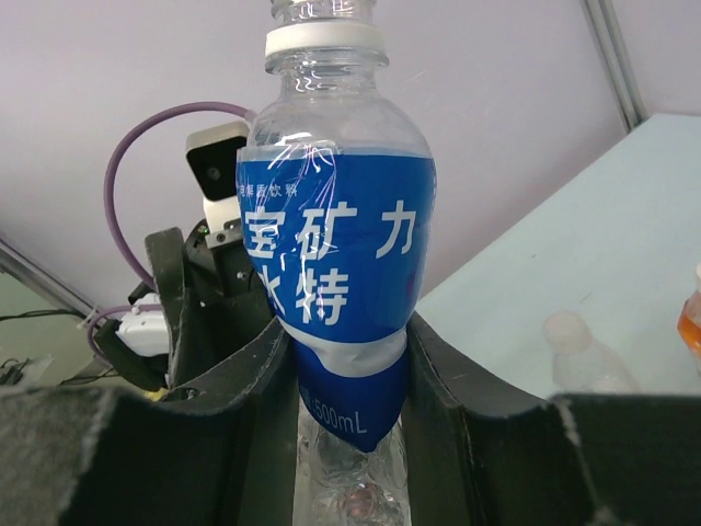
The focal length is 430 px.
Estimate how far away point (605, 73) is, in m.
0.806
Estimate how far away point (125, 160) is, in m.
0.658
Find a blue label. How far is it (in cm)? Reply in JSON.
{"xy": [334, 224], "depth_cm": 9.6}
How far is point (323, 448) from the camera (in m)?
0.126
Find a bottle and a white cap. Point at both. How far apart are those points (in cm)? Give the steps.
Bottle: at (585, 366), depth ~ 33.2 cm
White cap: at (565, 331), depth ~ 32.6 cm
Gap across the image ~ 3.4 cm
Depth gap = 33.2 - 32.6 = 0.6 cm
Distance = sqrt(gap across the image**2 + depth gap**2) = sqrt(3.4**2 + 0.6**2) = 3.5 cm
